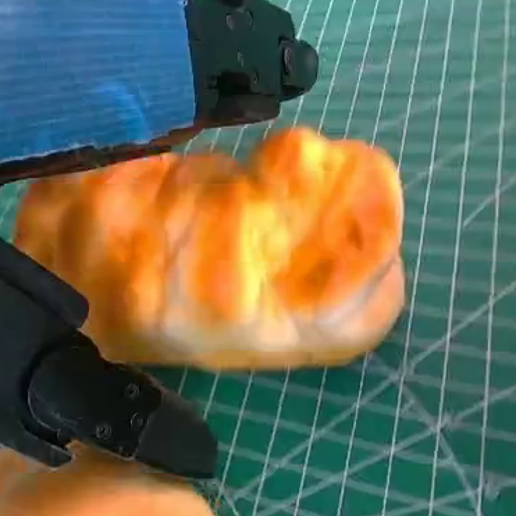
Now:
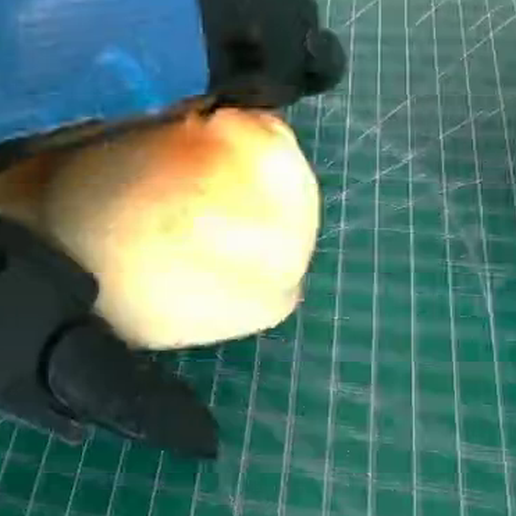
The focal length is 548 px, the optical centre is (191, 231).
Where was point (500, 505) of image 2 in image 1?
out of view
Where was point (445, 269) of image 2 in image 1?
out of view
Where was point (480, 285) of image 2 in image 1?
out of view
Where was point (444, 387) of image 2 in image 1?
out of view
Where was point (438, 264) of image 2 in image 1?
out of view
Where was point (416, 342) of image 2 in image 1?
out of view
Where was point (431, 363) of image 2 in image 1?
out of view
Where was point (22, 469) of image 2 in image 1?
out of view
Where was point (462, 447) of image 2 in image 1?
out of view
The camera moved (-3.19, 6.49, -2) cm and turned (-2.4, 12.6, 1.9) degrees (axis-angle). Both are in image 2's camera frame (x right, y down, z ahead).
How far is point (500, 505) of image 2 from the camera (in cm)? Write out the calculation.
Same point in image 1: out of view, so can't triangulate
Depth by eye ≈ 11.4 cm
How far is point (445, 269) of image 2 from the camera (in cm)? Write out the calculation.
Same point in image 1: out of view, so can't triangulate
Depth by eye ≈ 14.5 cm
